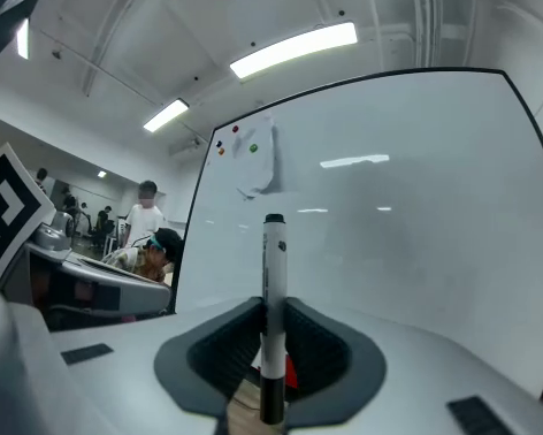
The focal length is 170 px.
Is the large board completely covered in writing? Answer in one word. No
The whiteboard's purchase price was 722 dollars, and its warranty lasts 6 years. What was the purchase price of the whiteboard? The whiteboard's purchase price was 722 dollars.
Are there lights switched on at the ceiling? Yes, they are on
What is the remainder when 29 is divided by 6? The remainder is 5
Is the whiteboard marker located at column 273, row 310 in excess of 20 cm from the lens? no
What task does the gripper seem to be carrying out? Holding a marker near a whiteboard
